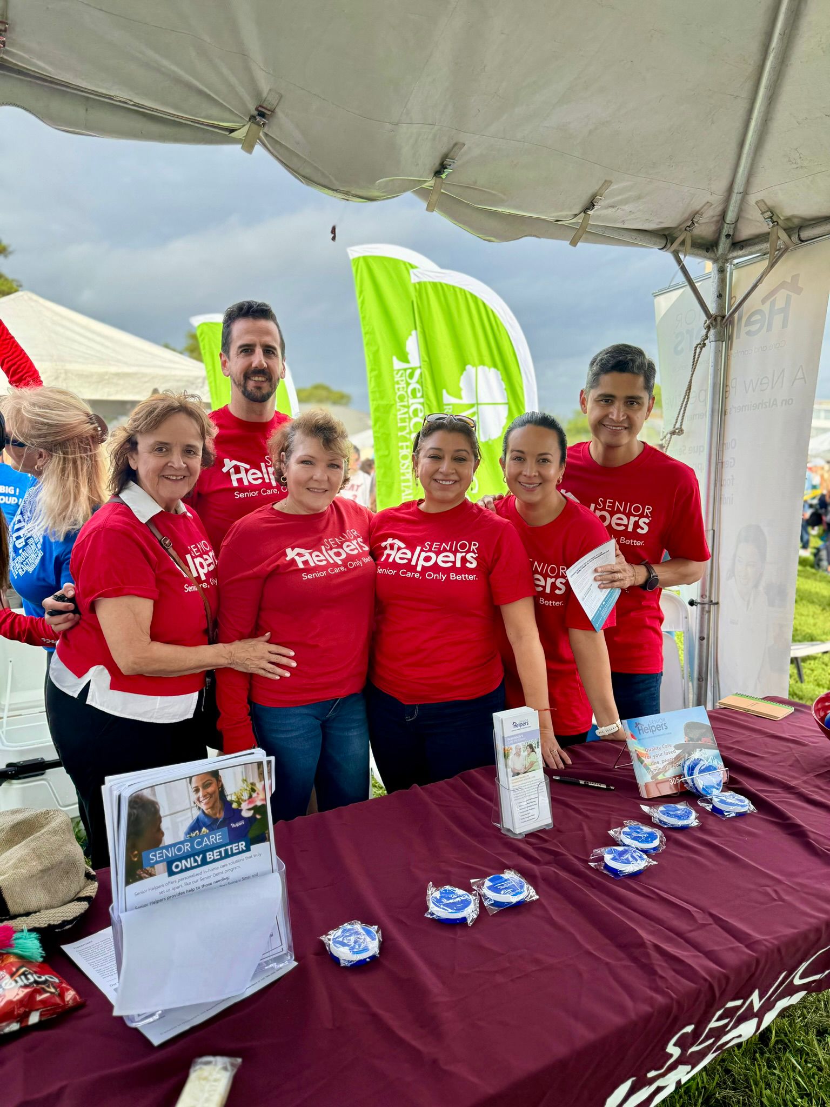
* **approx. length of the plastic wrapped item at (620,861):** 0.10m.
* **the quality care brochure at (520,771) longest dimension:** 0.21m.
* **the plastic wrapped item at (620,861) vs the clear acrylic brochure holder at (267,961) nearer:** The clear acrylic brochure holder.
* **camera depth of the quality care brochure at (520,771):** 1.36m.
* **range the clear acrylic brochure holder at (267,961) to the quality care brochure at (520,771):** 0.50m.
